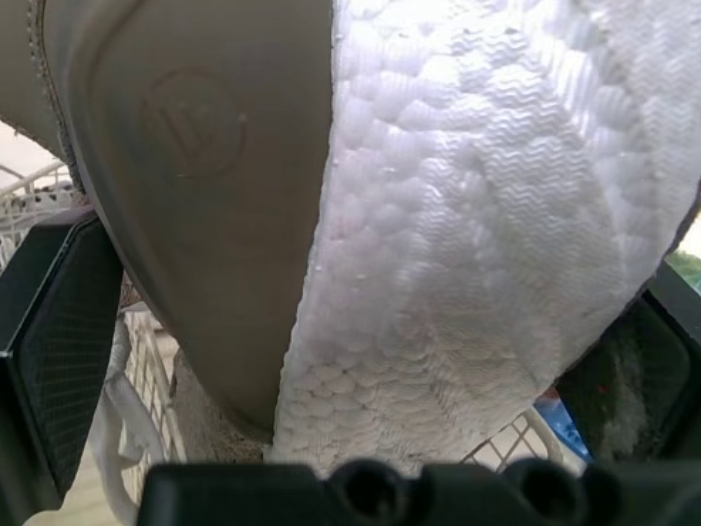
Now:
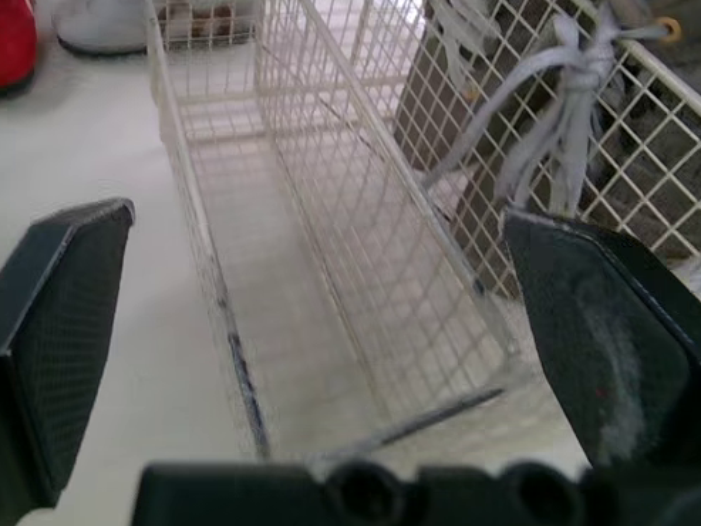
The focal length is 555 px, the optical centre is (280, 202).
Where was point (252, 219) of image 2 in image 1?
hidden
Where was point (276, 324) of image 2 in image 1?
out of view
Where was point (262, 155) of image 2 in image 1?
hidden
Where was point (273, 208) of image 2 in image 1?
hidden
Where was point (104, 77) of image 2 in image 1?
out of view
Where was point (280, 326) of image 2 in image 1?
out of view
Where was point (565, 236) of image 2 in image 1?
on the gripper
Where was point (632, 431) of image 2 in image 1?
on the gripper
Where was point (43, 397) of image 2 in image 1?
on the gripper
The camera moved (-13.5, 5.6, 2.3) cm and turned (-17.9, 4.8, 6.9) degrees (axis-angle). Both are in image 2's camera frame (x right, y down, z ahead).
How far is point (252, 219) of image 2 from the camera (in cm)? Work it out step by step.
In image 1: hidden, so can't triangulate
Depth ≈ 31.7 cm
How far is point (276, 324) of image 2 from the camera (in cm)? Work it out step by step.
In image 1: out of view, so can't triangulate
Depth ≈ 27.4 cm
